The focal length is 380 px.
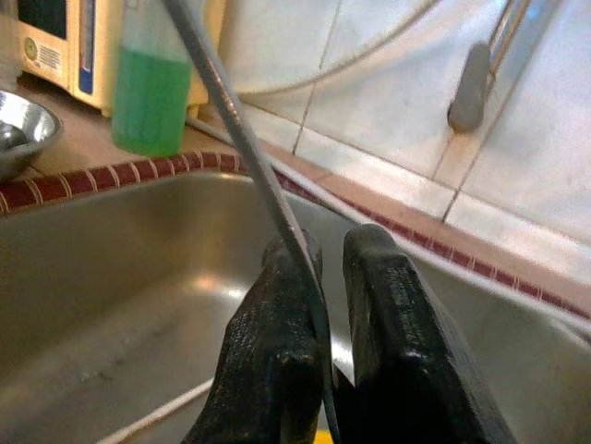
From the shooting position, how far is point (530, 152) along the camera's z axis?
1.146 feet

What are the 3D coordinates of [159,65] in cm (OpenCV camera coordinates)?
(-10.5, -11.7, 28.5)

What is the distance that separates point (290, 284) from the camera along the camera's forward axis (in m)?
0.068

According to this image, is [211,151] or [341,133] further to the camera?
[341,133]

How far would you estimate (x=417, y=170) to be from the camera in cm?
39.6

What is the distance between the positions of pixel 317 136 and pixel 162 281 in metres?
0.233

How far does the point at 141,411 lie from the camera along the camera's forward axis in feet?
0.915

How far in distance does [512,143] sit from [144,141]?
33.9cm

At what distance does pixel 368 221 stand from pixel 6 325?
28.1 cm

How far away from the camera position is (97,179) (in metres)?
0.265

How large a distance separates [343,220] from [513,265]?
165 mm

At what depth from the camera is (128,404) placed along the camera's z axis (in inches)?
11.03

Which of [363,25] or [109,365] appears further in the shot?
[363,25]

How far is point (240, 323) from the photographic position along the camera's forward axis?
0.063 metres

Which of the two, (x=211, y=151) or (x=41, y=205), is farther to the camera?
(x=211, y=151)

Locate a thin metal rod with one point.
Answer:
(240, 139)

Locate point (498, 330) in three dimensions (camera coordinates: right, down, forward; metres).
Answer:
(0.170, 0.095, 0.307)

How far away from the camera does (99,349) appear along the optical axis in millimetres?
302
